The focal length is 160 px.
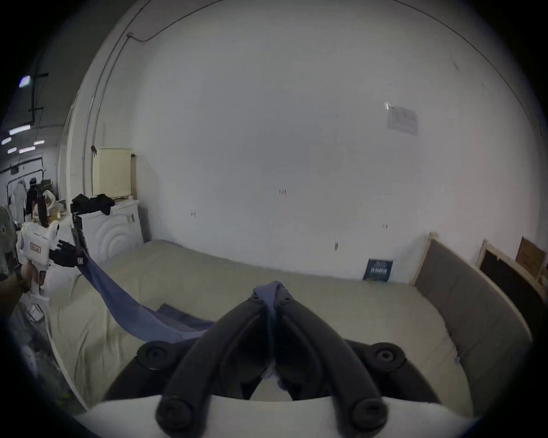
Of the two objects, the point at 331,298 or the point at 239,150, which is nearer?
the point at 331,298

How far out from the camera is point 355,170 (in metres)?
0.76

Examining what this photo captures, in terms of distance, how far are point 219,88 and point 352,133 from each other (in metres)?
0.89

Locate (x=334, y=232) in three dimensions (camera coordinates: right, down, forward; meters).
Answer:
(0.340, 0.075, 0.862)

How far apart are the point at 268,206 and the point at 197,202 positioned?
508mm

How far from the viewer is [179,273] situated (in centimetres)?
79.2

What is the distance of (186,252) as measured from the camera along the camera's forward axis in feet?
3.45

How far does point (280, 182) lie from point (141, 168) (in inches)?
52.57

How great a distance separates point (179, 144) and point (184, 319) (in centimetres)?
110.7

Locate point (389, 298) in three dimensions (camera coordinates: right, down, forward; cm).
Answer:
(60.1, 40.9, 63.8)

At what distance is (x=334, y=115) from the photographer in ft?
2.33

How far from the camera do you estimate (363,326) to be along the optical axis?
49.2cm

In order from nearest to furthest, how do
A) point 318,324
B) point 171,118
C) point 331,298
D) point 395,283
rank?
point 318,324 → point 331,298 → point 395,283 → point 171,118

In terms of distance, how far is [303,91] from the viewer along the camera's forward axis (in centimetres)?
71.4

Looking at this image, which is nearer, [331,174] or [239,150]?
[331,174]

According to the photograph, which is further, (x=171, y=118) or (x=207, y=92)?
(x=171, y=118)

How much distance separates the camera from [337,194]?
81.2cm

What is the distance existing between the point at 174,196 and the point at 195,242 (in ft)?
1.27

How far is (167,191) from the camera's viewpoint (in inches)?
43.27

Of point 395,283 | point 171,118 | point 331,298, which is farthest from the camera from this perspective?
point 171,118

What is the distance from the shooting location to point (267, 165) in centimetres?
86.8

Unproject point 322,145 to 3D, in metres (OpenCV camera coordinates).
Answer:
(0.254, -0.389, 0.771)

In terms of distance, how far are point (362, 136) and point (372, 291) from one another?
2.738ft
